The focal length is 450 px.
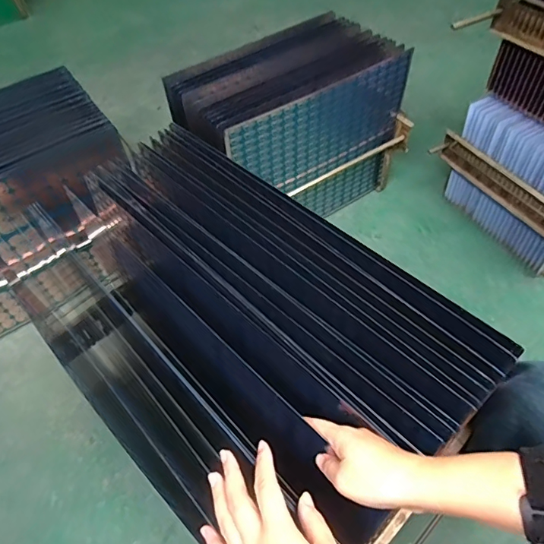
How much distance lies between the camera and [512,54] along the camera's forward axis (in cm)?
97.5

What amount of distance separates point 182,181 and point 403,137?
0.727 metres

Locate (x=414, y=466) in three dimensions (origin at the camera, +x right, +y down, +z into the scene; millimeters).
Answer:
(114, 155, 365)

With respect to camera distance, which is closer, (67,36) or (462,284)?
(462,284)

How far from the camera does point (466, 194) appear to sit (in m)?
1.210

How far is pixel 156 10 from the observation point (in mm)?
2094

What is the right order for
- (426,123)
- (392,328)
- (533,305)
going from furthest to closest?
(426,123) > (533,305) > (392,328)

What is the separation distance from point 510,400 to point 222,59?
0.931 m

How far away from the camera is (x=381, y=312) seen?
0.502 meters

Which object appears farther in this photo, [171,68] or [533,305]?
[171,68]

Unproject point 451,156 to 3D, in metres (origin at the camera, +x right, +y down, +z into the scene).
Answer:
(0.458, -0.295, 1.160)

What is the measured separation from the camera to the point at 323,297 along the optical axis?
1.709 ft

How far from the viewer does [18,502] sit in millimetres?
885

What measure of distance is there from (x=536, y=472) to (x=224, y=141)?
743 mm

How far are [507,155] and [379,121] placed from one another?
0.304m

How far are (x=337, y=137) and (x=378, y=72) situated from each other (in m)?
0.163

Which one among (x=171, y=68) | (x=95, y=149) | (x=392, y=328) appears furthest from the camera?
(x=171, y=68)

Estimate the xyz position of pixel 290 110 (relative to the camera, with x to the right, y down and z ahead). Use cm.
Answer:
(3.8, -33.1, 91.7)

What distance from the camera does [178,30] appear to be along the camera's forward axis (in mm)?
1957

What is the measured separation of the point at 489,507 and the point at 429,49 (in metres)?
1.708

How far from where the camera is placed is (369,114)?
1096 mm

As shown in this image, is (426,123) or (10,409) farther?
(426,123)

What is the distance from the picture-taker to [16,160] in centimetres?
89.0
